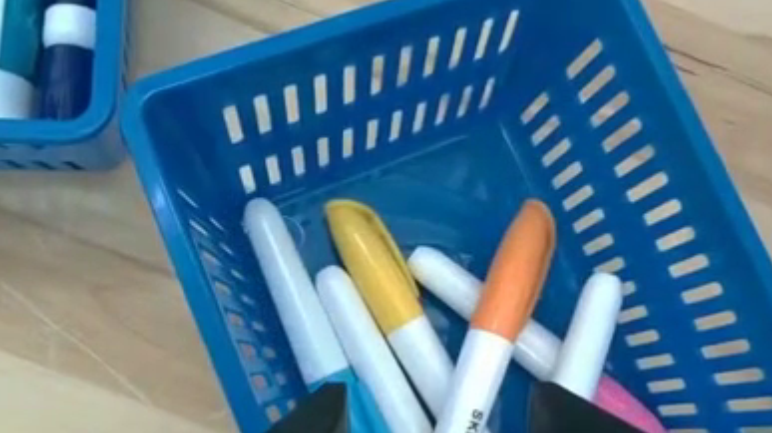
Prompt: Toward the green marker at x=4, y=20: must the orange-capped marker at x=523, y=258 shift left or right in the frame?
Response: left

Prompt: In the photo, does the green marker at x=4, y=20 lie right or left of the blue tray at x=483, y=92?
Response: left

Prompt: If the gripper moves 2 inches forward, will its fingertips overshoot the blue tray at x=483, y=92?
Response: no

Prompt: Which way does the green marker at x=4, y=20 have to go in the picture to reach the blue tray at x=483, y=92? Up or down?
Response: down

